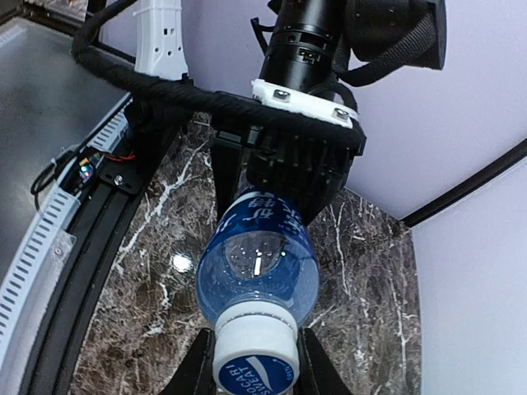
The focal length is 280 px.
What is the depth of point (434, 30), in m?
0.113
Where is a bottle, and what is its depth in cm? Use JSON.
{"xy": [257, 276], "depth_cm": 10.5}
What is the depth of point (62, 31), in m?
0.463
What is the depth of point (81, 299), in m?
0.290
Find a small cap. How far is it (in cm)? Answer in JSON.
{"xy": [255, 351], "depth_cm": 7.4}
